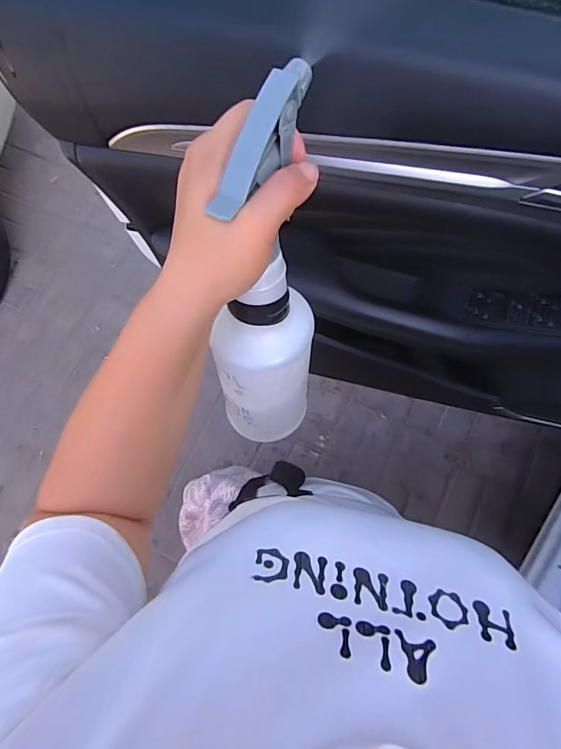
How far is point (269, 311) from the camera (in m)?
0.286
